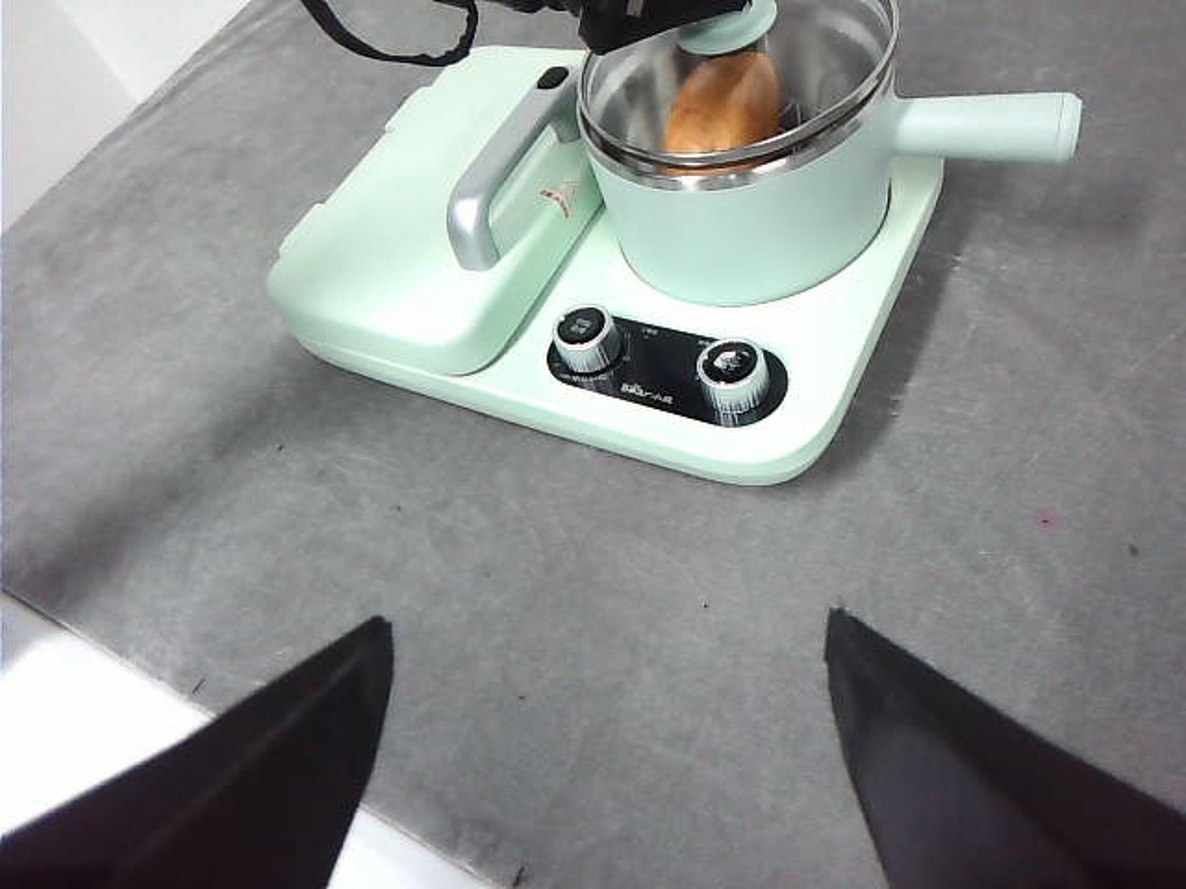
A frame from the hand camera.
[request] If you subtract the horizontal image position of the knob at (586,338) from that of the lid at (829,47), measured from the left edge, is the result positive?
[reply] Yes
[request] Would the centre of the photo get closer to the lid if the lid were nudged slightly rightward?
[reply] No
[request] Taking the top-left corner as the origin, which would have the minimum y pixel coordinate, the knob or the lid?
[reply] The lid
